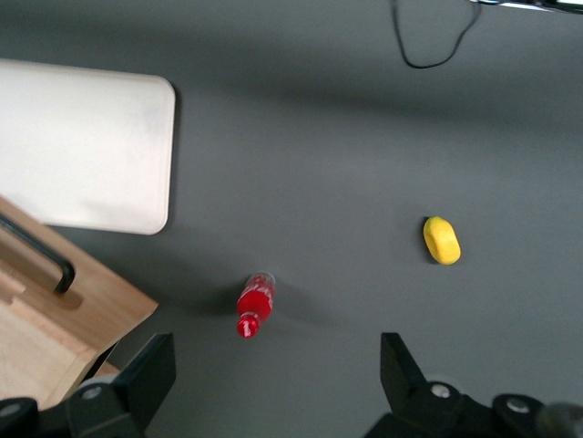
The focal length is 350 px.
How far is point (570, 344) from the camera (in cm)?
66.4
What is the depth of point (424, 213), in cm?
63.2
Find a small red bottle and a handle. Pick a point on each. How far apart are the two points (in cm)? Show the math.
Small red bottle: pixel (256, 301), depth: about 51.2 cm
Handle: pixel (6, 224), depth: about 35.3 cm
Offset across the image: about 26.3 cm
Depth offset = 51.2 - 35.3 = 15.9 cm
Straight-line distance = sqrt(offset across the image^2 + depth offset^2) = sqrt(26.3^2 + 15.9^2) = 30.7 cm
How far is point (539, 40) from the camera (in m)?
0.599
